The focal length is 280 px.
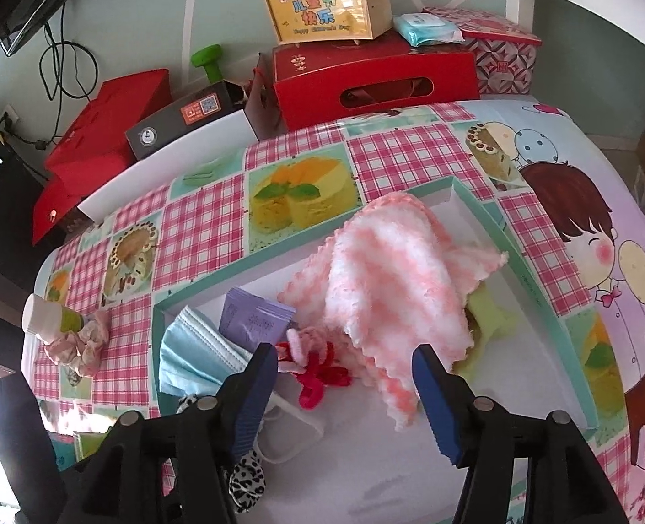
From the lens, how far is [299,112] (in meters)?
0.385

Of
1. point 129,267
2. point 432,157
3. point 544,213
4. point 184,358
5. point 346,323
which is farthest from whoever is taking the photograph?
point 129,267

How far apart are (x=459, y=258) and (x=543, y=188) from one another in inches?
6.85

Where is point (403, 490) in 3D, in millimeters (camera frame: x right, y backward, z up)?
(51, -135, -152)

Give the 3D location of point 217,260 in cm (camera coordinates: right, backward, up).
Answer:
(-10.5, -26.8, 0.2)

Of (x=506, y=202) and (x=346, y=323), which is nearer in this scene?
(x=346, y=323)

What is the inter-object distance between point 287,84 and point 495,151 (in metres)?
0.301

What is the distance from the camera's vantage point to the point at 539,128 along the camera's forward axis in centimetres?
25.0

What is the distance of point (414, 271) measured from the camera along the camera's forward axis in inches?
5.88

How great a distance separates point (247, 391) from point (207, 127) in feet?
1.290

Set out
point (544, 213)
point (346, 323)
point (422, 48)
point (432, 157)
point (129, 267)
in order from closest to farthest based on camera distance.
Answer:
point (346, 323) < point (544, 213) < point (432, 157) < point (129, 267) < point (422, 48)

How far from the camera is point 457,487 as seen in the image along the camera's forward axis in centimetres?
12.6

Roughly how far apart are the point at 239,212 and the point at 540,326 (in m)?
0.299

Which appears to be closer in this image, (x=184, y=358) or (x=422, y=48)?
(x=184, y=358)

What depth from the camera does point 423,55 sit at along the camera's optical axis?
0.331m

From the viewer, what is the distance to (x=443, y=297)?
5.35 inches

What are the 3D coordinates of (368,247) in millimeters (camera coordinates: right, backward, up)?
(27, -169, 9)

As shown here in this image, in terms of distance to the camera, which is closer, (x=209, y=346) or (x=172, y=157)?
(x=209, y=346)

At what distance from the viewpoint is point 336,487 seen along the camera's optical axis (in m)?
0.147

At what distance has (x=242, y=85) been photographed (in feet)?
1.136

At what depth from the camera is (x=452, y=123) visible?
284 mm

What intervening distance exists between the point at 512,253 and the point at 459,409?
0.496 feet

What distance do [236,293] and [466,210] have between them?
0.641ft
